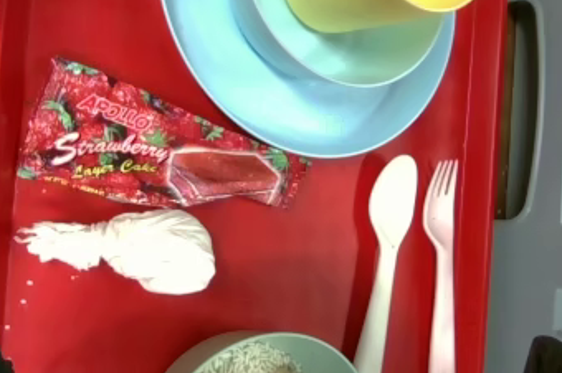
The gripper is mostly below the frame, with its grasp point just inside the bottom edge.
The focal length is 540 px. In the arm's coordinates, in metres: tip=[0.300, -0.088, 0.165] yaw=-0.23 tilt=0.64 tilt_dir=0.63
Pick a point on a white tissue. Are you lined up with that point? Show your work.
White tissue: at (154, 245)
Spot straight below the gripper: (110, 255)
Gap right in the picture ~ 0.018 m
Gap up in the picture ~ 0.004 m
Picture right, in the arm's axes = (cos(yaw), sin(yaw)) = (cos(-0.23), sin(-0.23)) = (0.974, -0.228)
Picture up, in the arm's axes = (-sin(yaw), cos(yaw)) = (0.228, 0.974)
Move = gap right * picture right + gap up * picture up = 0.018 * (0.974, -0.228) + 0.004 * (0.228, 0.974) = (0.018, 0.000) m
Target = tip + move = (0.300, -0.088) + (0.018, 0.000) = (0.318, -0.088) m
Distance to move = sqrt(0.018**2 + 0.000**2) = 0.018 m
Lined up (within 0.02 m)? 0.018 < 0.02, so yes
